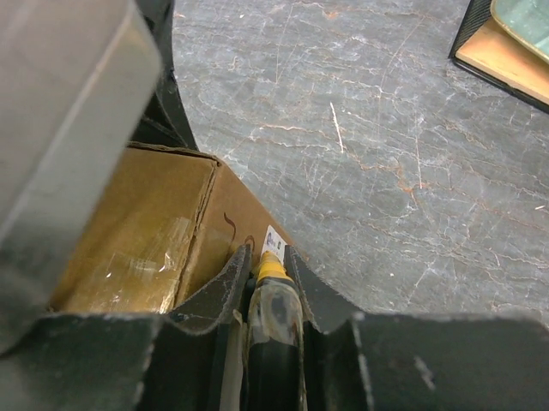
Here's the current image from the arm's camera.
Between the point at (536, 182) and the point at (406, 343), which is further from where the shot was taken?
Answer: The point at (536, 182)
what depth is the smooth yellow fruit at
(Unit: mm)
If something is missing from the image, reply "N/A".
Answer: N/A
Point to the small white label, then give the depth in mm. If something is missing from the image, reply "N/A".
Answer: (276, 237), 206 mm
